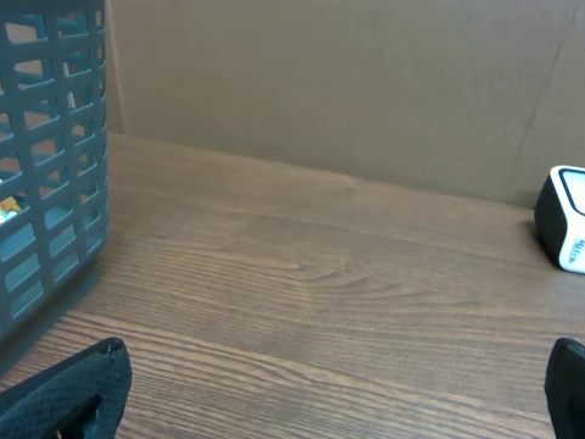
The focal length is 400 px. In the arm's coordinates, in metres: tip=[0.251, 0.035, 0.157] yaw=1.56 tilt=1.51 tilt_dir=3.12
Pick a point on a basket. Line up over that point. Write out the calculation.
Basket: pixel (22, 48)
Where the gripper would land: below the image
Error right in the image ≈ -0.171 m
Error up in the image ≈ 0.159 m
Image right, in the arm's axes = (cos(yaw), sin(yaw)) = (cos(1.56), sin(1.56)) = (0.011, 1.000)
Image up, in the arm's axes = (-sin(yaw), cos(yaw)) = (-1.000, 0.011)
Move = error right × image right + error up × image up = -0.171 × (0.011, 1.000) + 0.159 × (-1.000, 0.011) = (-0.161, -0.169) m
Target = tip + move = (0.251, 0.035) + (-0.161, -0.169) = (0.090, -0.134) m
Distance to move = √((-0.161)² + (-0.169)²) = 0.233 m
Lined up before moving (within 0.02 m)? 0.233 ≥ 0.02, so no
